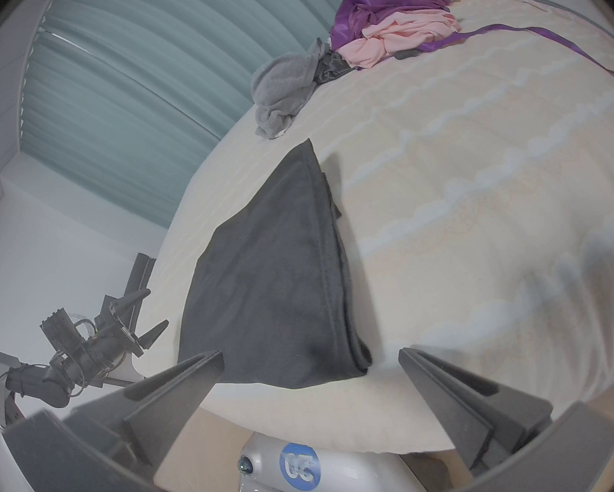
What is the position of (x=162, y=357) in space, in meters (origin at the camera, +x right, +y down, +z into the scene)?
(-0.342, 0.256, 0.345)

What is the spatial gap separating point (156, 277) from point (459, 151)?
1038mm

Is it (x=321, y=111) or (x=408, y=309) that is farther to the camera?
(x=321, y=111)

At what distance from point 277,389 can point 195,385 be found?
0.096m

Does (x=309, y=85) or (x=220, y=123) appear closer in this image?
(x=309, y=85)

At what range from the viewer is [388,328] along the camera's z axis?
0.105 m

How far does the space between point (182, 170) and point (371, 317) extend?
2.185m

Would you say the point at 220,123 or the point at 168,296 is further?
the point at 220,123

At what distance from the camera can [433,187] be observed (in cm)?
12.3

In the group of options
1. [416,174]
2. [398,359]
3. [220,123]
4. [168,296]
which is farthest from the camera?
[220,123]

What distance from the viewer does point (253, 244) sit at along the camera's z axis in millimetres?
219

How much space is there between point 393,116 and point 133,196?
8.742ft

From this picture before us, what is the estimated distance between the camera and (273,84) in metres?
0.350

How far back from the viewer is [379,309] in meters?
0.114

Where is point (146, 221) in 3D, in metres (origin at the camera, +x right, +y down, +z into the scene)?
(-2.141, -0.361, 2.127)

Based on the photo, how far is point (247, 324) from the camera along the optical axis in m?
0.174

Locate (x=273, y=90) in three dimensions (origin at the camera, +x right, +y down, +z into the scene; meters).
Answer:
(-0.072, -0.334, 0.350)

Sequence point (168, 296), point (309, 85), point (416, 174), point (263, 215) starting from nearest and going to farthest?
point (416, 174)
point (263, 215)
point (309, 85)
point (168, 296)

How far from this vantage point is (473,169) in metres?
0.106

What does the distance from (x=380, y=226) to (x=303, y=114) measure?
1.101 feet

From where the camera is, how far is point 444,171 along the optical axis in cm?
12.1

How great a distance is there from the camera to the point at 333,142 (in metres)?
0.232

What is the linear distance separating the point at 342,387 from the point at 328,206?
0.460 feet
